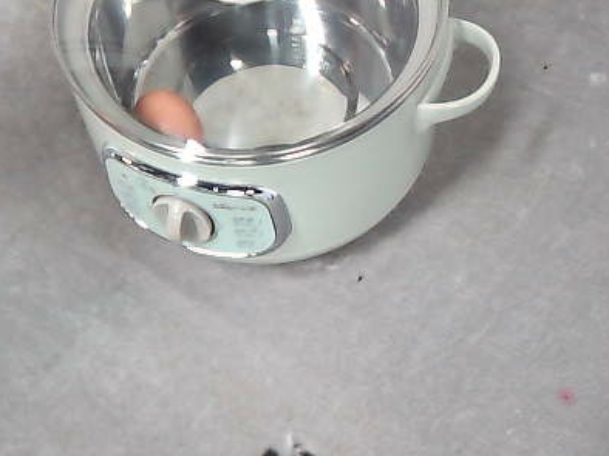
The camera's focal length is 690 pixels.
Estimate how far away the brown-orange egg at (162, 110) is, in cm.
46.7
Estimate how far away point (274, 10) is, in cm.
49.8
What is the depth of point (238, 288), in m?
0.50
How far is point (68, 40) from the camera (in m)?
0.42
